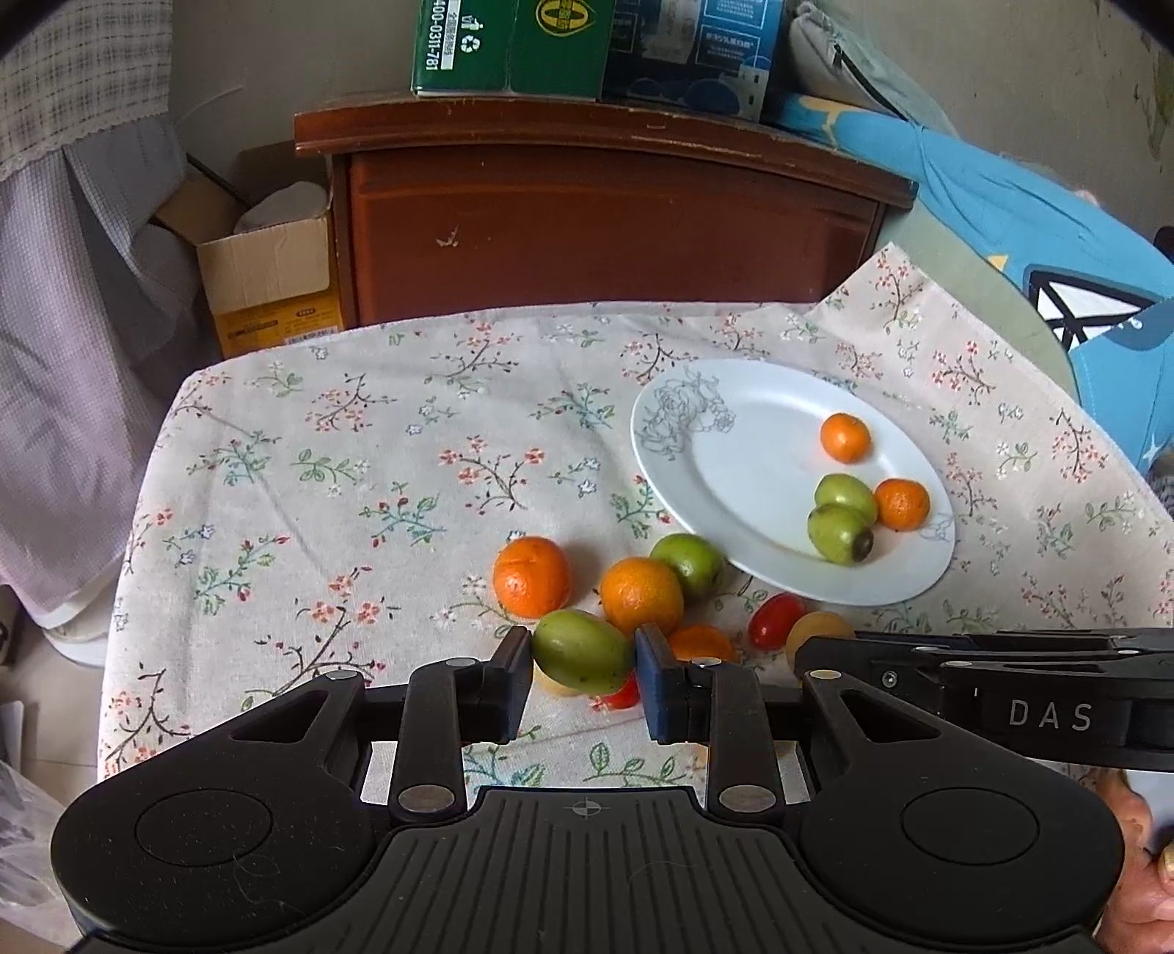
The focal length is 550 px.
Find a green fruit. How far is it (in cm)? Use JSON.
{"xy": [580, 650], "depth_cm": 14.4}
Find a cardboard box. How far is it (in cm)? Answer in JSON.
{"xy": [695, 54], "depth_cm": 43.2}
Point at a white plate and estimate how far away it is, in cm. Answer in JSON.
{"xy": [723, 435], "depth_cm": 32.0}
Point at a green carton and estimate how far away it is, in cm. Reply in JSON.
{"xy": [532, 48], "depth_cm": 23.6}
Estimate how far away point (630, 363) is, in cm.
36.6
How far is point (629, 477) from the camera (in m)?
0.292
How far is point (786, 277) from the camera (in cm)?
43.2
